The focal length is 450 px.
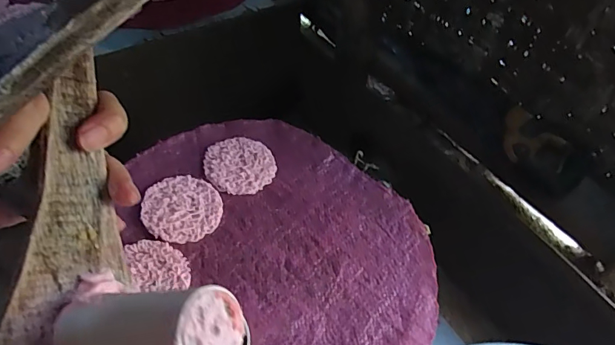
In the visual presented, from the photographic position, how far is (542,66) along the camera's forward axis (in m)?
0.64

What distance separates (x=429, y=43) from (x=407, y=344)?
1.893 feet

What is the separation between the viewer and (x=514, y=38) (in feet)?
2.19

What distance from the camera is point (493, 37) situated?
70.0cm

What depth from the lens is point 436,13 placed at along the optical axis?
76.9cm

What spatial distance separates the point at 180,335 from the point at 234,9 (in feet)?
2.00

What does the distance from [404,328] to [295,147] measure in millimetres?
240

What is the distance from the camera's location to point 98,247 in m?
0.22

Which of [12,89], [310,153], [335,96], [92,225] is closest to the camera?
[12,89]

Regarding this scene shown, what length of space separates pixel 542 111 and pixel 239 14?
47.2 centimetres

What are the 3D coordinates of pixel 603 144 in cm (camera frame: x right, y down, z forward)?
(39.8, -3.8, 60.5)

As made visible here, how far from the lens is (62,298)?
20.6cm

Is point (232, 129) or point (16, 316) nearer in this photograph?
point (16, 316)

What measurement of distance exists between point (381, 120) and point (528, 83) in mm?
258

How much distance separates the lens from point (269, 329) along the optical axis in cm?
39.9

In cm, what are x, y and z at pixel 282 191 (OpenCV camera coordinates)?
(-2.7, 2.1, 50.1)

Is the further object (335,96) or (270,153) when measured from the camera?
(335,96)

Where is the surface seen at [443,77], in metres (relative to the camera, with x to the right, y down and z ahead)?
(0.242, -0.171, 0.802)

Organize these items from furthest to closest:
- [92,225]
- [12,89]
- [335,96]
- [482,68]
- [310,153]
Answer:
[335,96] → [482,68] → [310,153] → [92,225] → [12,89]

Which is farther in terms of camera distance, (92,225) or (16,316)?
(92,225)

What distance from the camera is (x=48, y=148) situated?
8.47 inches

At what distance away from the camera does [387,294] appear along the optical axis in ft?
1.40

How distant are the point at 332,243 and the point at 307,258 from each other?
3.3 cm
